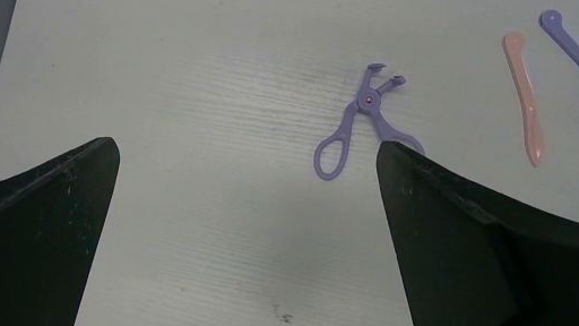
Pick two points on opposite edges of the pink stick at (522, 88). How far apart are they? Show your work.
Actual span ≈ 10.6 cm
Opposite edges: (511, 33), (538, 166)
Span in pixels = √((538 - 511)² + (166 - 33)²) = 136 px
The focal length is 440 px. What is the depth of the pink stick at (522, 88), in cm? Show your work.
Distance from the camera = focal length · actual span / span in pixels = 440 · 10.6 / 136 = 34.3 cm
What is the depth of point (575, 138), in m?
0.336
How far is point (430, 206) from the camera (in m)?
0.104
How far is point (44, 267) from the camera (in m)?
0.101
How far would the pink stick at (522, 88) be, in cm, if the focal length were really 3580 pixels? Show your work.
Distance from the camera = focal length · actual span / span in pixels = 3580 · 10.6 / 136 = 279.0 cm
